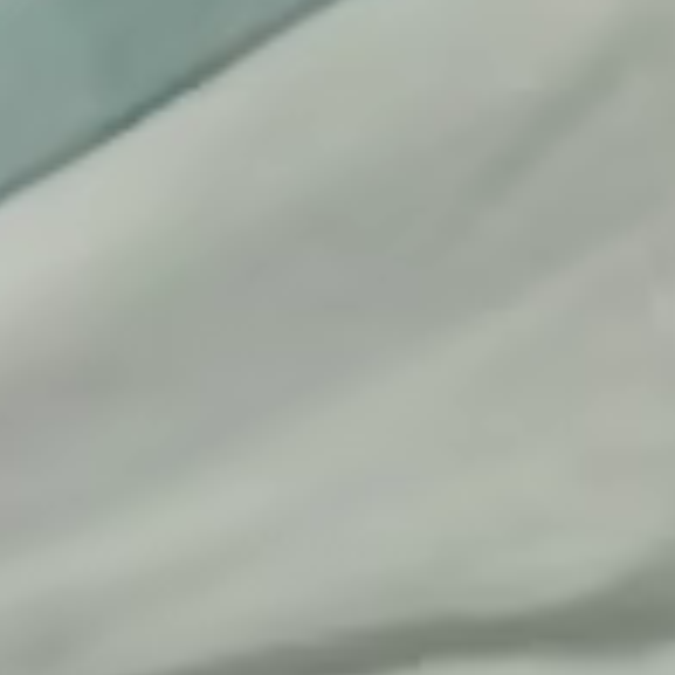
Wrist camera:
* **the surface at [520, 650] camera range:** 275mm
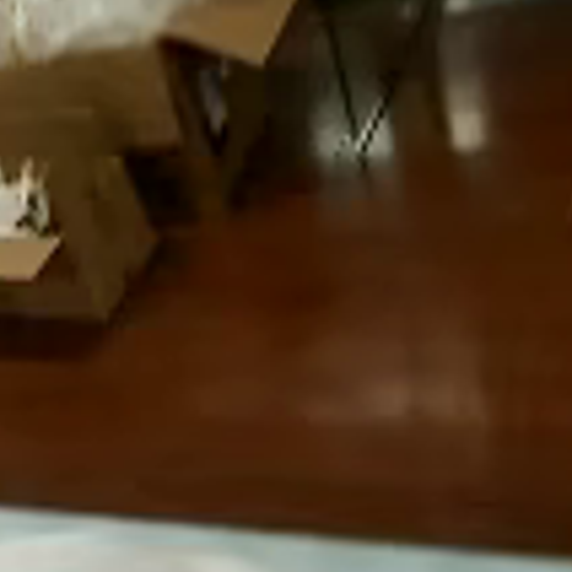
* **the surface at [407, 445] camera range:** 1832mm
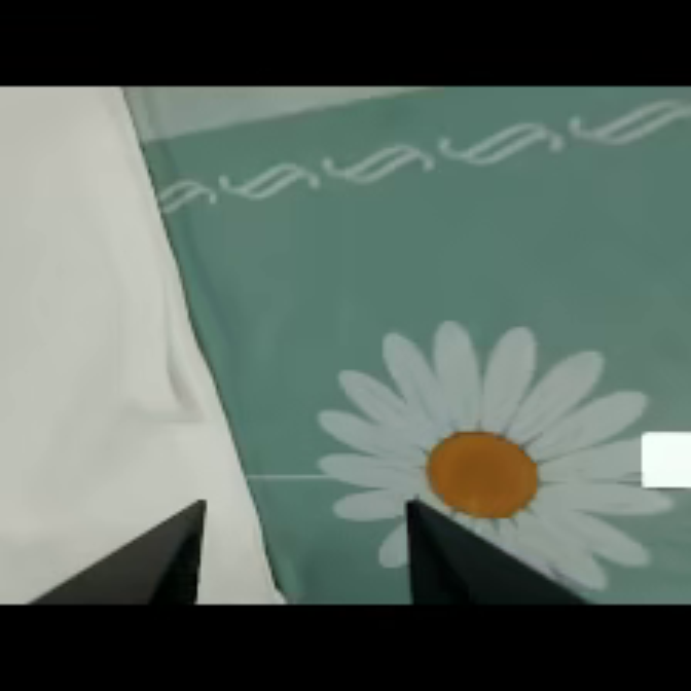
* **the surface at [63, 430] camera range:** 302mm
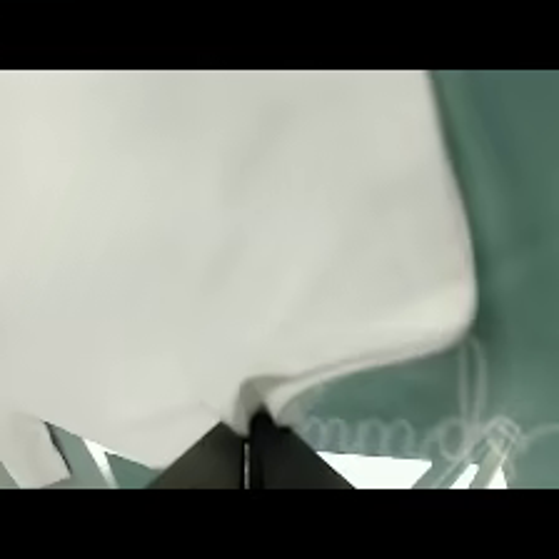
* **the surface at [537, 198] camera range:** 128mm
